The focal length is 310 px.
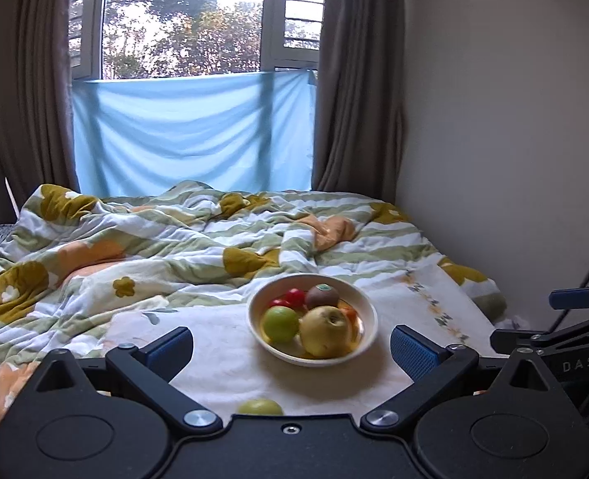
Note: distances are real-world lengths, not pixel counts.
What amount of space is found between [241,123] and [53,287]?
1.139m

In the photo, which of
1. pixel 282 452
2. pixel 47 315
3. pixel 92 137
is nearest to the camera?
pixel 282 452

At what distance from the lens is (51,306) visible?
26.15 inches

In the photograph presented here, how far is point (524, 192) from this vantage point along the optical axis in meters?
0.771

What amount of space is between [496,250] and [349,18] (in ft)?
3.837

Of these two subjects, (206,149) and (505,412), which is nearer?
(505,412)

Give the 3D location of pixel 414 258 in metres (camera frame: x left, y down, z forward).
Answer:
(-0.402, 0.059, 0.982)

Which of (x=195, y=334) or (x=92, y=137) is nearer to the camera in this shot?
(x=195, y=334)

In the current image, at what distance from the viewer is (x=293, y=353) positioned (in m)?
0.392

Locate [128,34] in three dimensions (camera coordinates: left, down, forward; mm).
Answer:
(806, -1028, 1114)

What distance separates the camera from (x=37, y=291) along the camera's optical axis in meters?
0.690

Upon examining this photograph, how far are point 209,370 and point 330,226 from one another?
0.798 m

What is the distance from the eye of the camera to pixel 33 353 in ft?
1.686

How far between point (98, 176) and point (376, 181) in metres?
1.482

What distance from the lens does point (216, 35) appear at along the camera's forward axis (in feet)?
4.103

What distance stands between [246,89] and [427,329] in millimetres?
1372

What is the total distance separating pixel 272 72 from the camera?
4.555 feet

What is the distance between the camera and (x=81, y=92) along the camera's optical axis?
44.77 inches

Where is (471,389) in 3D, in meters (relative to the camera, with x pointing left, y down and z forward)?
(-0.060, 0.049, 0.083)

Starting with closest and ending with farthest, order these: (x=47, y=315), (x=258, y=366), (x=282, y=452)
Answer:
(x=282, y=452), (x=258, y=366), (x=47, y=315)

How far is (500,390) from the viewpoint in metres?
0.061

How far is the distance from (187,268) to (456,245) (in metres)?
0.994

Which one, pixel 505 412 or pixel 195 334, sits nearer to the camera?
pixel 505 412
